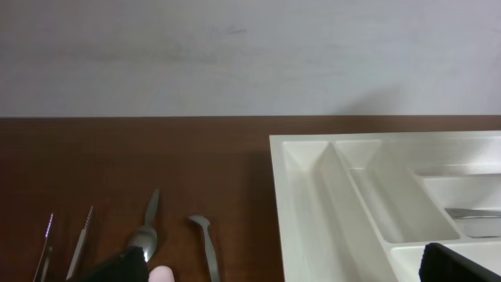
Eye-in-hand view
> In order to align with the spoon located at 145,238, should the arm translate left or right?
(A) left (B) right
A
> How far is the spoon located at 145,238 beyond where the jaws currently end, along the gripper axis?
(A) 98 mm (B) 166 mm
B
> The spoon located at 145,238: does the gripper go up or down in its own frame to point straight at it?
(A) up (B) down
B
